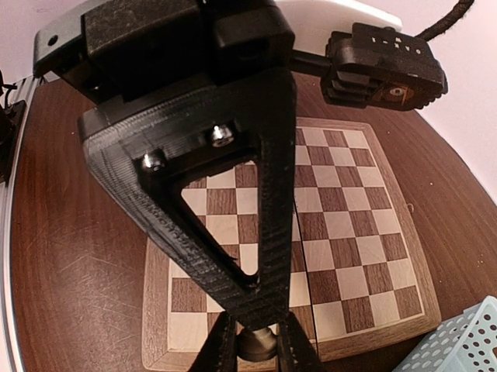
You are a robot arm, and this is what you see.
> With 27 cm more along my pointing direction, would I still be short of the board located at x=349, y=256? True or false?
false
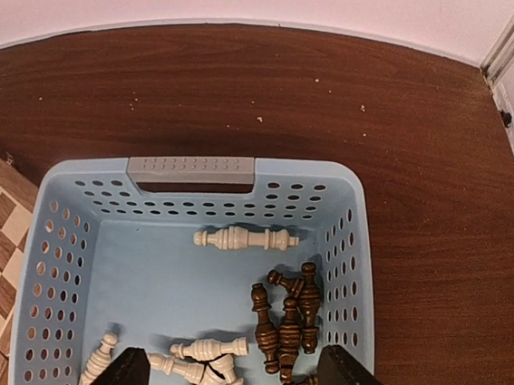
> With 6 cm more along my pointing direction, would I still be short of the blue basket located at x=52, y=257? True or false?
true
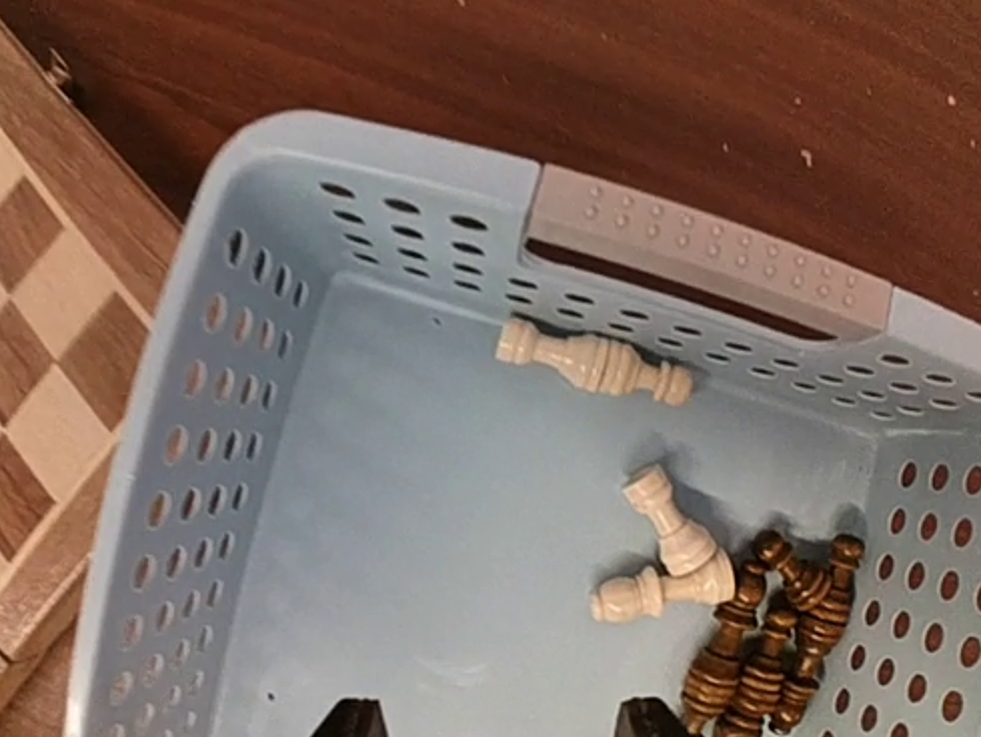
> With 7 cm more along my pointing direction, would I still be short of the basket located at x=159, y=499? True or false?
false
